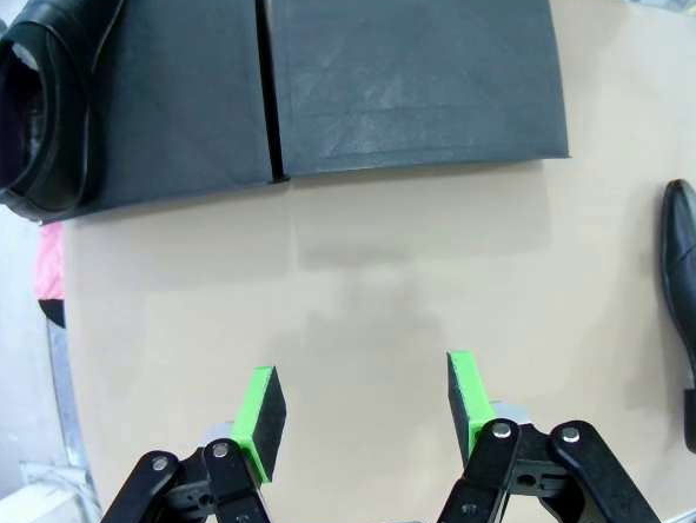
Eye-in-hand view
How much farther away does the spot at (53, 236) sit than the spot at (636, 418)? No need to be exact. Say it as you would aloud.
Fifty-one centimetres.
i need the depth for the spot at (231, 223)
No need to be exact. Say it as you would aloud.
Thirty-six centimetres.
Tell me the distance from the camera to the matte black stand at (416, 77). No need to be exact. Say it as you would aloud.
Twenty-eight centimetres.
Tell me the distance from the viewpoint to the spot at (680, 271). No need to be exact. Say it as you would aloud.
Thirty centimetres.
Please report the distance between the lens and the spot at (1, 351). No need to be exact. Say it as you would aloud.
One hundred twenty-nine centimetres.
